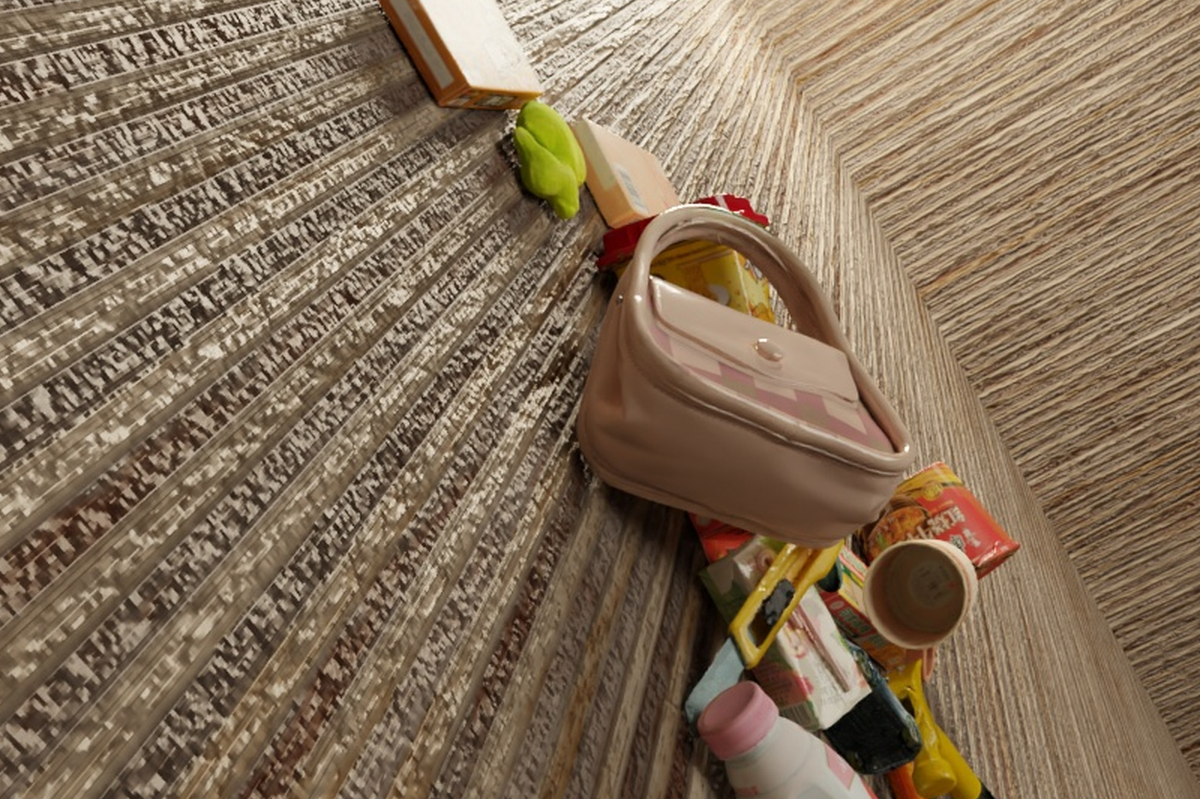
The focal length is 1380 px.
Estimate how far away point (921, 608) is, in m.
1.070
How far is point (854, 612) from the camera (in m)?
1.111
